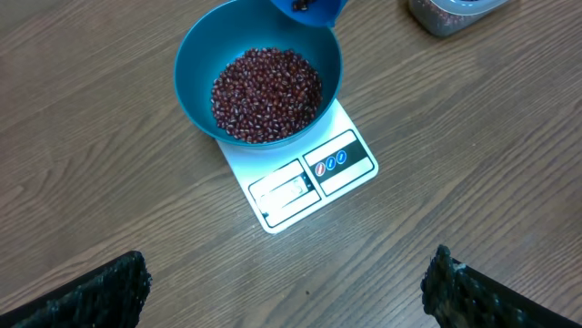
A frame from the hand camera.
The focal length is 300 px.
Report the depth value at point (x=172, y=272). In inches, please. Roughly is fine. Approximately 13 inches.
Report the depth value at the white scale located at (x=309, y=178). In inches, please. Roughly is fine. Approximately 13 inches.
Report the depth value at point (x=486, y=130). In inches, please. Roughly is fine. Approximately 14 inches.
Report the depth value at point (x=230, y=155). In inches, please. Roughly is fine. Approximately 14 inches.
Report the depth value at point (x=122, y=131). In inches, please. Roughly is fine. Approximately 15 inches.
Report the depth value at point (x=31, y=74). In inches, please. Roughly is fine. Approximately 17 inches.
